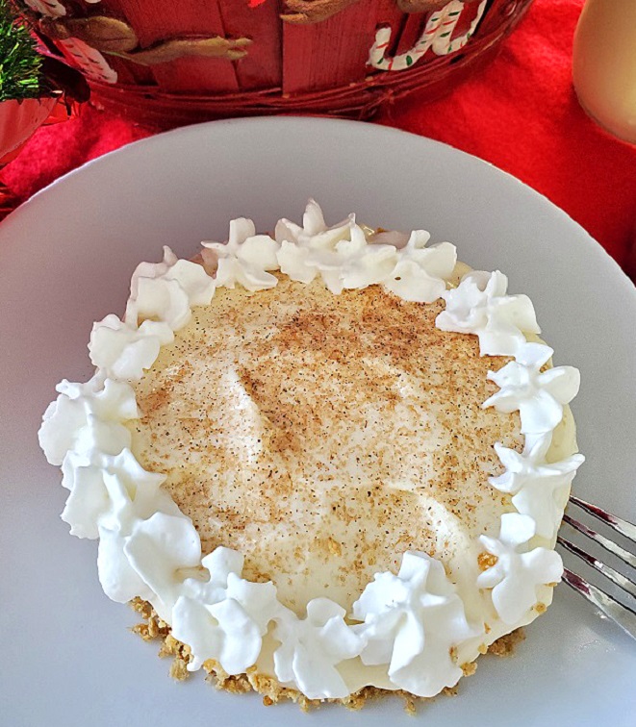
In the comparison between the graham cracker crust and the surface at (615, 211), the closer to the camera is the graham cracker crust.
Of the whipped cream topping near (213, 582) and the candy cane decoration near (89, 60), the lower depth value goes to the whipped cream topping.
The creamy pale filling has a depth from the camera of 33.3 cm.
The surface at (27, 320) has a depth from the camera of 37.5 cm.
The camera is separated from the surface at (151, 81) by 38.7 cm.
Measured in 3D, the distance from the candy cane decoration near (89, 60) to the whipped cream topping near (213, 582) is 15.7 cm.
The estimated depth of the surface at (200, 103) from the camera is 39.4 cm.
